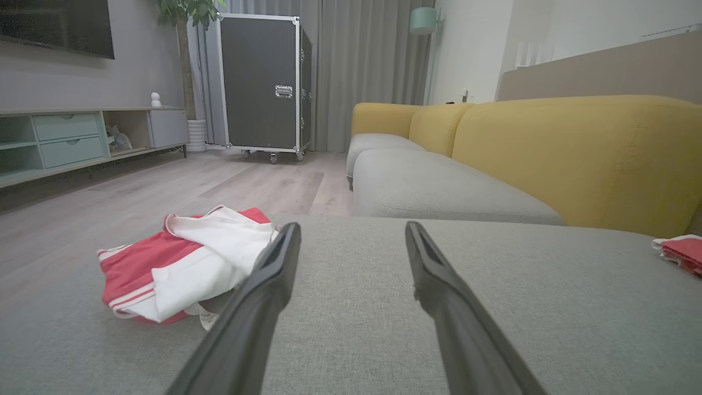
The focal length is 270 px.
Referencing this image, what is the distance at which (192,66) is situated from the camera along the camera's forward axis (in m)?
3.195

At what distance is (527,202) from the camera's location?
31.11 inches

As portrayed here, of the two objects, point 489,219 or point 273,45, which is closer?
point 489,219

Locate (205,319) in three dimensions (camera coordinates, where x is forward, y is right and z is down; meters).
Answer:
(0.238, -0.131, 0.099)

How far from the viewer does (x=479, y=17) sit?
2.091 metres

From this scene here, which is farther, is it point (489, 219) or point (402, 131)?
point (402, 131)

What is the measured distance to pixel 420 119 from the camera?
245.2 centimetres

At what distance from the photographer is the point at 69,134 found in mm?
1523

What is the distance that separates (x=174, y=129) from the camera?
246.8 cm

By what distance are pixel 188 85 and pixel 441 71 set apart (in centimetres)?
280.3

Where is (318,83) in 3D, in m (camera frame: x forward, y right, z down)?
(3.516, -0.421, -1.659)

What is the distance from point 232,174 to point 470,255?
2.246 meters

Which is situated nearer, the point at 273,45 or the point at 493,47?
the point at 493,47

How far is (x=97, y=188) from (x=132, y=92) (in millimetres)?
1226

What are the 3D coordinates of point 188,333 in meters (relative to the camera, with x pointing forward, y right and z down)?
(0.232, -0.143, 0.109)

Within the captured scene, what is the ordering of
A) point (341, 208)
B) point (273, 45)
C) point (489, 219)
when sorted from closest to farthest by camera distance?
point (489, 219) → point (341, 208) → point (273, 45)

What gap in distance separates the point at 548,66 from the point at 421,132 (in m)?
1.133

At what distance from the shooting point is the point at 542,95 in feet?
4.469

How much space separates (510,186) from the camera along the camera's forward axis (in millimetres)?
973

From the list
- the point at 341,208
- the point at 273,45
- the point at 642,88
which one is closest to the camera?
the point at 642,88

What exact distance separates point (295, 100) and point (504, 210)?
2.272 m

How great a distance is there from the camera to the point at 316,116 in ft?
11.952

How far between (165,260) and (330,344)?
0.601 ft
